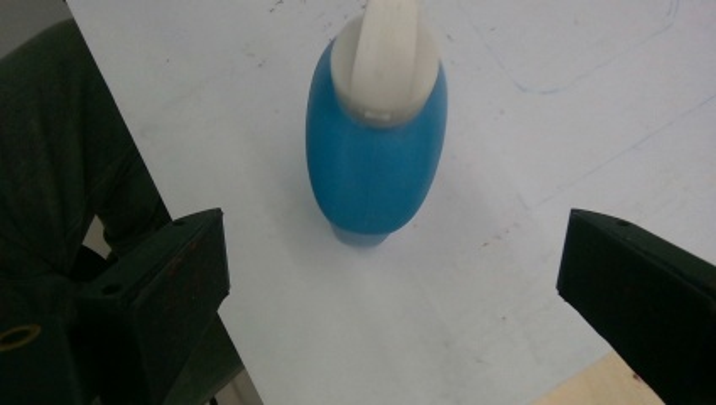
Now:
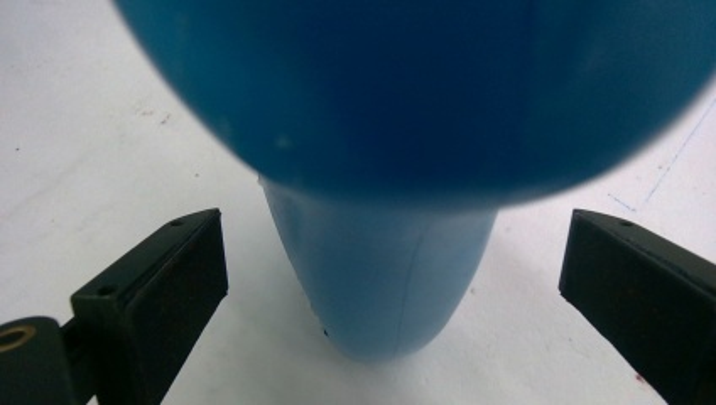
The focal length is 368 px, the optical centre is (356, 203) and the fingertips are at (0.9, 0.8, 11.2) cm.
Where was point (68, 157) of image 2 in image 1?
[199, 76]
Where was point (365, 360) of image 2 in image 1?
[348, 248]
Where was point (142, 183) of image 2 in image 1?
[243, 107]
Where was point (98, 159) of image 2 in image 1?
[217, 82]
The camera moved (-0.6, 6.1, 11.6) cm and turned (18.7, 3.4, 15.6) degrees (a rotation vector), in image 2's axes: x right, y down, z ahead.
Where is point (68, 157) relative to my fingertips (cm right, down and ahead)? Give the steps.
Same point in image 1: (199, 76)
Lens distortion: small
Corrected for the turn = (199, 76) rotated by (-18.7, -3.4, -15.6) degrees = (167, 246)
Shift in x = 167 - 68 = 99 px
Pixels from centre = 167 - 356 = -189 px
Depth = (focal length · move right - pixels from centre · move ahead) / shift = (368 · (-0.6) - (-189) · 11.6) / 99 = (-220.8 - (-2192.4)) / 99 = 1971.6 / 99 = 19.9 cm
Right of the camera ≈ -15.8 cm
Down from the camera ≈ -2.5 cm
From the fingertips = (right, down, depth) - fingertips = (-15.8, -2.5, 19.9) - (0.9, 0.8, 11.2) = (-16.7, -3.3, 8.7) cm
Would the fingertips close on that exact spot? no
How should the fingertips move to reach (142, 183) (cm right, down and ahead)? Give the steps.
Same point in image 1: (243, 107)
Lens distortion: small
Corrected for the turn = (243, 107) rotated by (-18.7, -3.4, -15.6) degrees = (215, 264)
Shift in y = 264 - 183 = 81 px
Pixels from centre = 264 - 203 = 61 px
Depth = (focal length · move down - pixels from centre · move ahead) / shift = (368 · 6.1 - 61 · 11.6) / 81 = (2244.8 - 707.6) / 81 = 1537.2 / 81 = 19.0 cm
Right of the camera = (x - centre x) · depth / focal length = (142 - 356) · 19.0 / 368 = -11.0 cm
Down from the camera = (y - centre y) · depth / focal length = (183 - 203) · 19.0 / 368 = -1.0 cm
From the fingertips = (right, down, depth) - fingertips = (-11.0, -1.0, 19.0) - (0.9, 0.8, 11.2) = (-11.9, -1.8, 7.8) cm
Would the fingertips close on that exact spot? no
